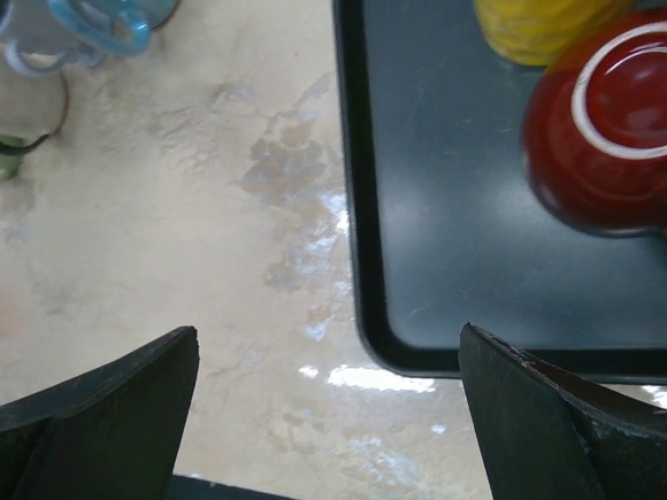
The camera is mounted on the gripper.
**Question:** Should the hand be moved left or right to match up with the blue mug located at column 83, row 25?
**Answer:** Hmm, left.

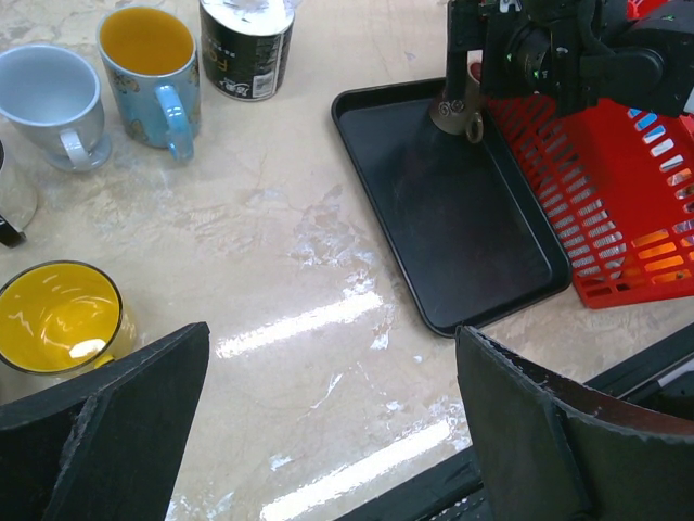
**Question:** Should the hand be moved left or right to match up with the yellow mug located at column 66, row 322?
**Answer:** Hmm, left.

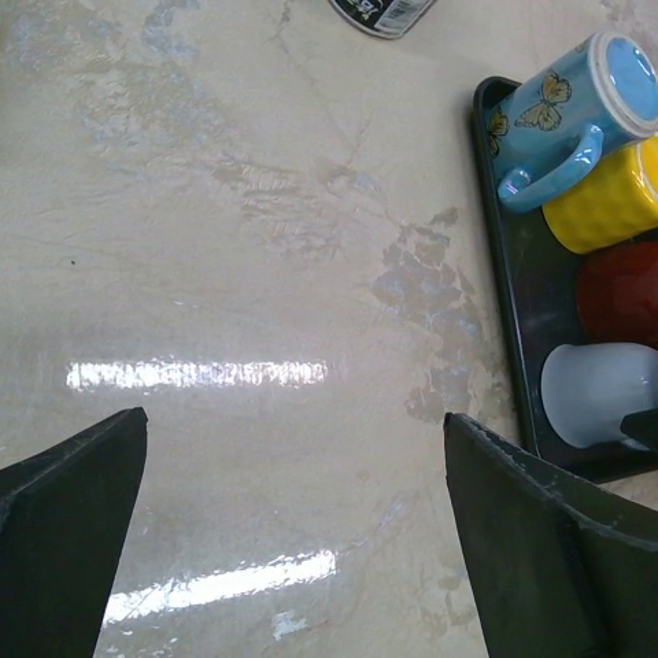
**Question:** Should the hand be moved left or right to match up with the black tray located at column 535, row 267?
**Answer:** Hmm, right.

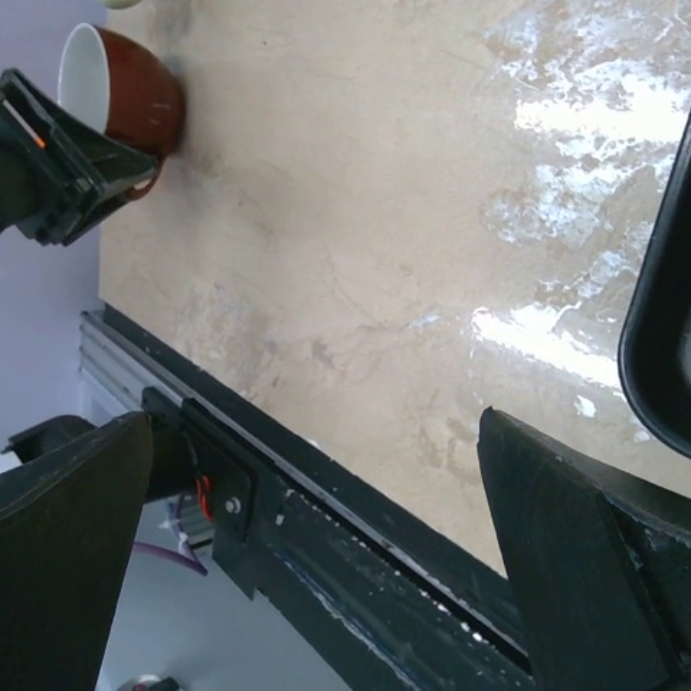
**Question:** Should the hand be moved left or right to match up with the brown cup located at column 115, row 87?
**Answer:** Hmm, left.

